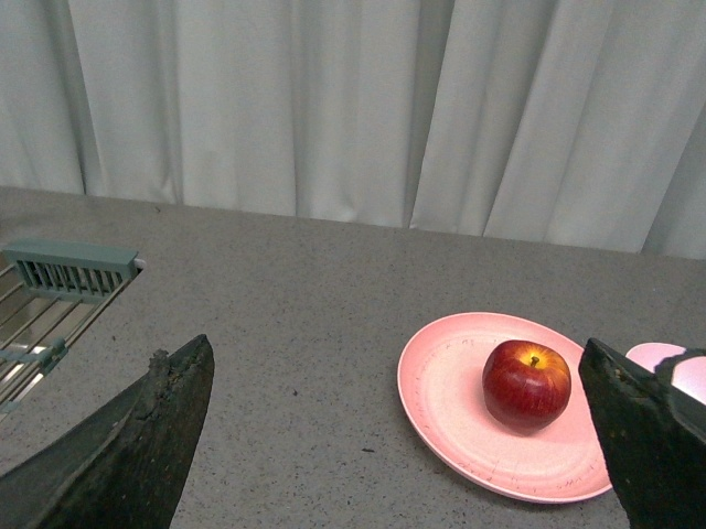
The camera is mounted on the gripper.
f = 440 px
fingertip approach offset of the apple at (525, 374): 21.1 cm
the apple at (525, 374) L/R of the jaws: right
in-plane offset from the tool axis to the plate at (555, 465): right 17.2 cm and down 28.0 cm
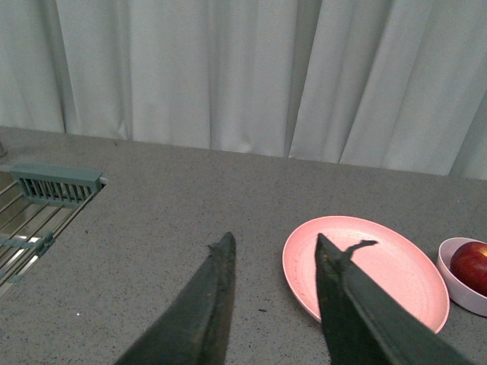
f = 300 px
fingertip approach offset of the apple at (469, 258): 22.8 cm
the apple at (469, 258) L/R of the jaws: right
in-plane offset from the tool axis to the bowl at (466, 296): right 29.3 cm and down 26.6 cm
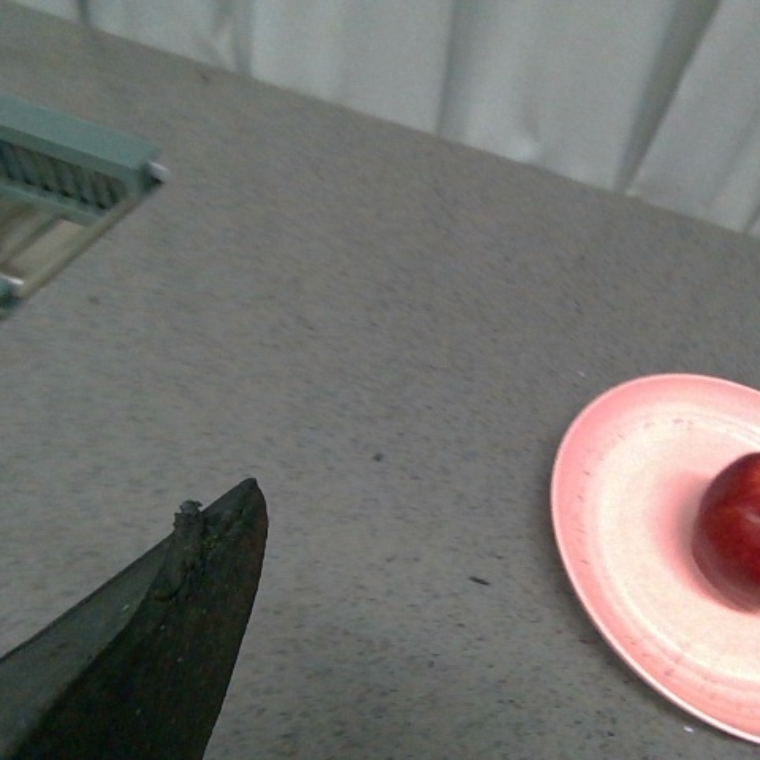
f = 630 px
fingertip approach offset of the plate at (642, 452): 25.4 cm
the apple at (743, 542) L/R of the jaws: right
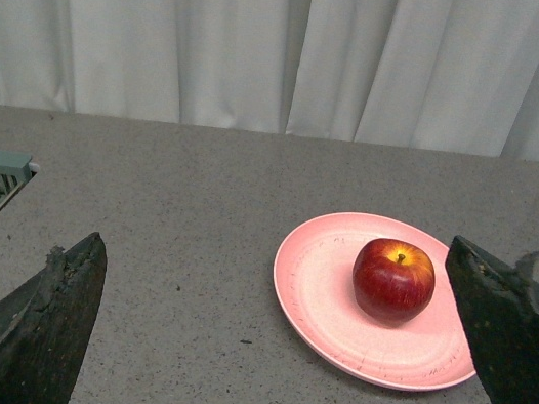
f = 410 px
fingertip approach offset of the apple at (394, 279): 20.1 cm
the plate at (423, 354) L/R of the jaws: right
